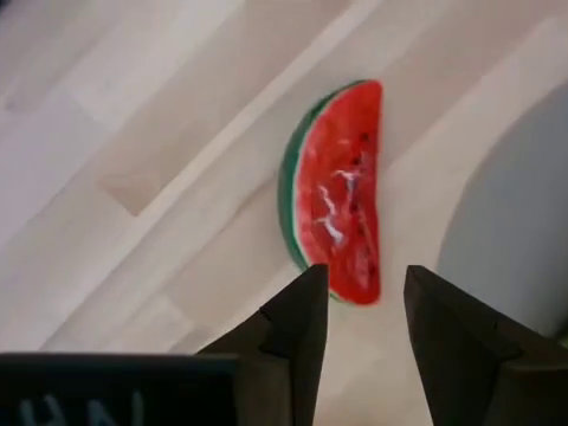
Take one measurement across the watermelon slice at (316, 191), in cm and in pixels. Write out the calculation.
Actual size ≈ 6.4 cm
Endpoints: (278, 191), (374, 192)
Size in pixels = sqrt((374 - 278)^2 + (192 - 191)^2) = 96 px
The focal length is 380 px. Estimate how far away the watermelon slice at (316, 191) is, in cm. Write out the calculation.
Depth = focal length * actual size / size in pixels = 380 * 6.4 / 96 = 25.3 cm
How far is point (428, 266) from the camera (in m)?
0.279
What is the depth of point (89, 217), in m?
0.262
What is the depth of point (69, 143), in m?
0.256
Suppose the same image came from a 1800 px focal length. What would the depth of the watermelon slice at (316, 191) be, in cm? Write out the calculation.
Depth = focal length * actual size / size in pixels = 1800 * 6.4 / 96 = 120.0 cm
